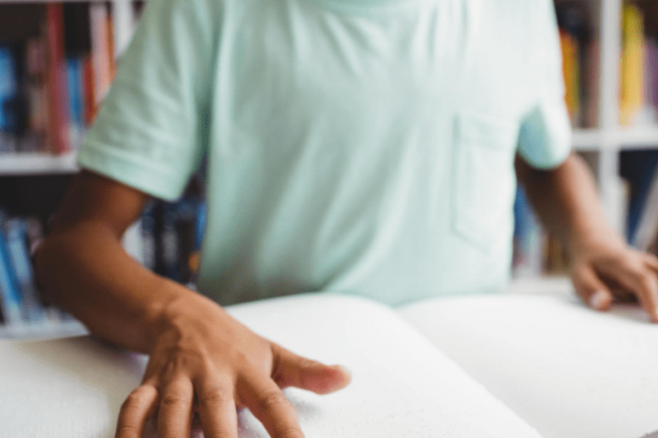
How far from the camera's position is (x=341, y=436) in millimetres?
470

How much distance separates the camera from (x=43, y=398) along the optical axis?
0.53 m

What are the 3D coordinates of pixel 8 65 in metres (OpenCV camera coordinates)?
(-0.84, -0.40, 2.06)

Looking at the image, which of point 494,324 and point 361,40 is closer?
point 494,324

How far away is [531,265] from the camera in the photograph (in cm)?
233

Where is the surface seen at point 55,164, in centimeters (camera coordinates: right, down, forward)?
(-72, -14, 210)

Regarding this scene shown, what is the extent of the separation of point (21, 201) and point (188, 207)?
61 cm

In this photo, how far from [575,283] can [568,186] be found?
0.22m

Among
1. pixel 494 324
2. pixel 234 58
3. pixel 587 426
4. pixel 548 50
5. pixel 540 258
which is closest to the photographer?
pixel 587 426

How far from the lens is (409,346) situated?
59 centimetres

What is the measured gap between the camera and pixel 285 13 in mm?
842

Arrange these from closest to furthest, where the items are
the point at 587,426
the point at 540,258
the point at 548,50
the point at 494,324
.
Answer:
the point at 587,426
the point at 494,324
the point at 548,50
the point at 540,258

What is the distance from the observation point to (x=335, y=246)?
0.85 meters

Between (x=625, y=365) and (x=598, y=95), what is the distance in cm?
183

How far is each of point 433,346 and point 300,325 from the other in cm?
11

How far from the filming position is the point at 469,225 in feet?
2.95

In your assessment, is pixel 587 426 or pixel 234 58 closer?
pixel 587 426

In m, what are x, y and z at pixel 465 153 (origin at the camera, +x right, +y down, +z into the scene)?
(0.15, -0.07, 0.88)

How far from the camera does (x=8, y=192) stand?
241 centimetres

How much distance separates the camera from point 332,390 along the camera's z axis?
0.50m

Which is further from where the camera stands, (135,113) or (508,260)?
(508,260)

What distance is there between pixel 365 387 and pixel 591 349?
20cm

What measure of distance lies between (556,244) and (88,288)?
1.94m
